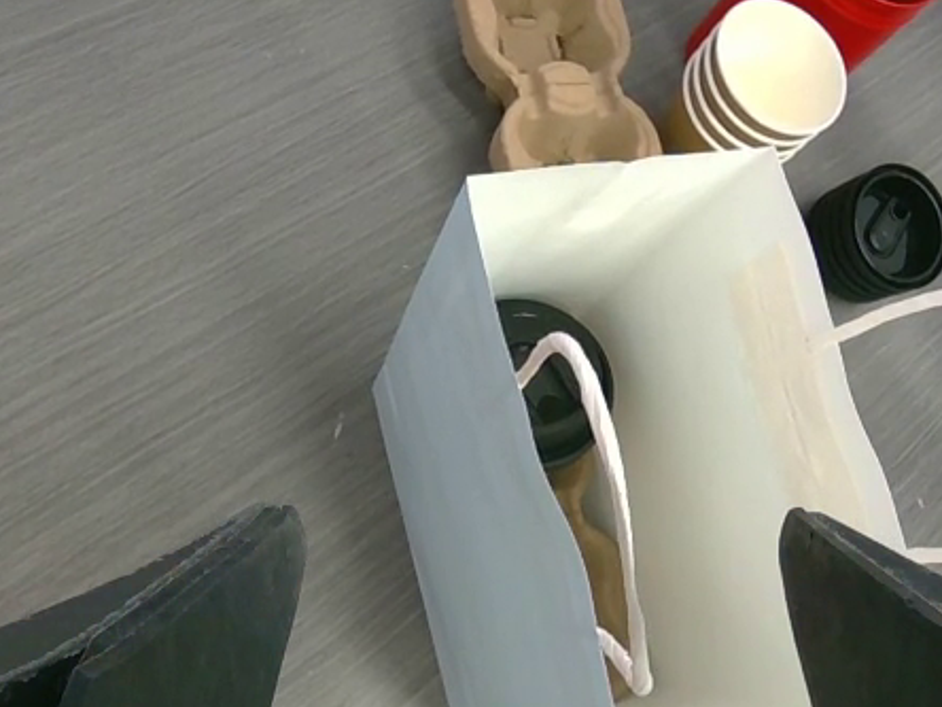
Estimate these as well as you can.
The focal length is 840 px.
Input: Does the white paper bag at (679, 255) have to be pushed rightward to align with the gripper, assuming the gripper remains in place? Yes or no?
Output: No.
Input: How do I get the black lid at (559, 419) to the location of the white paper bag at (679, 255)? Answer in camera directions: left/right, up/down, forward/back. I need it in inches.
Output: right: 2.0 / up: 2.7 / back: 1.3
